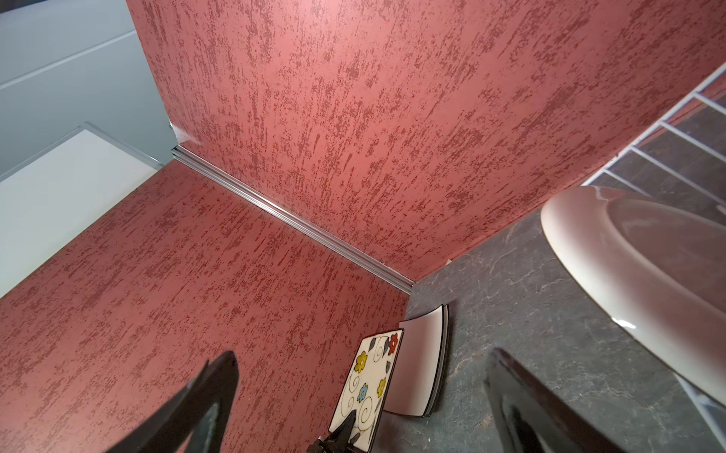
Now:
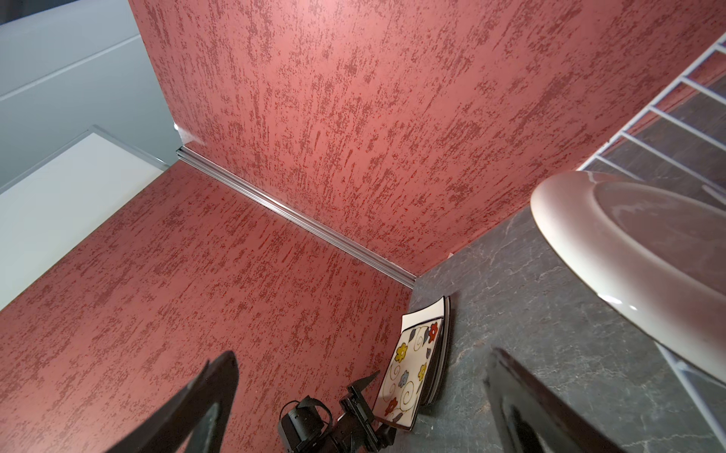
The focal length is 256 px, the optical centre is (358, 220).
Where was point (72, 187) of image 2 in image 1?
[61, 185]
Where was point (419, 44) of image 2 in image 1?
[423, 49]
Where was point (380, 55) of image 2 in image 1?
[382, 60]
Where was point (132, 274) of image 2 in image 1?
[123, 276]
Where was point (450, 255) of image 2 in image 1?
[449, 262]
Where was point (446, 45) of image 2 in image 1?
[450, 52]
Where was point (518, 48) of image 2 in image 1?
[523, 57]
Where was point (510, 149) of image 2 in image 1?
[512, 158]
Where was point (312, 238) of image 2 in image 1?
[309, 241]
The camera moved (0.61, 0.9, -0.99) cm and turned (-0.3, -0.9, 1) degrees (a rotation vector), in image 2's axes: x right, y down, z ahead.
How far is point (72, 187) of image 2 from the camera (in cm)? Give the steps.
Same point in image 1: (61, 185)
Lens distortion: small
Without the rotation = (61, 185) rotated by (0.3, 0.9, -1) degrees = (70, 189)
Shift in x = 70 − 72 = -2 px, too small to triangulate
Depth by eye ≈ 76.3 cm
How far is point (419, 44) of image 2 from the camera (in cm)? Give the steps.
Same point in image 1: (423, 49)
Lens distortion: small, but non-square pixels can throw off triangulation
Depth by eye ≈ 40.8 cm
